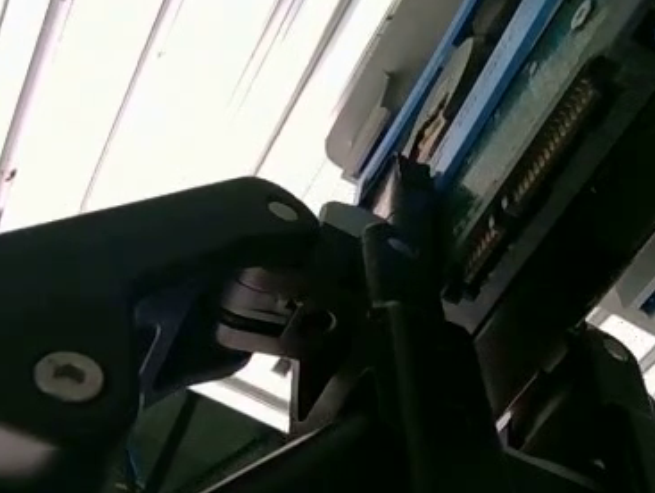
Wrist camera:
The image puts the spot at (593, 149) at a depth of 10.2 cm.
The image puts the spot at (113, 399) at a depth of 7.1 cm.
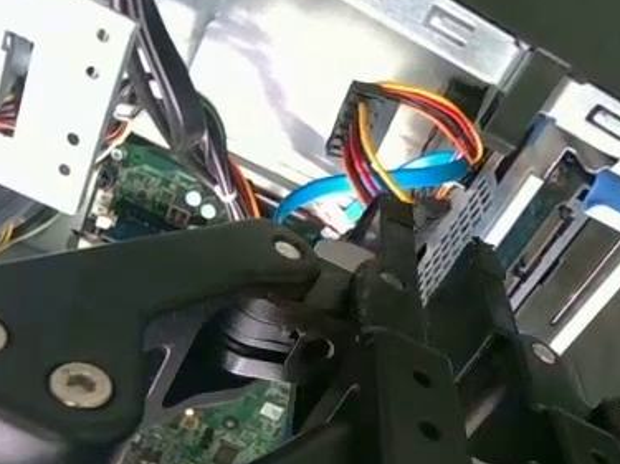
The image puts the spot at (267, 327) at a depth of 10.7 cm.
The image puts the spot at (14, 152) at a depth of 19.1 cm.
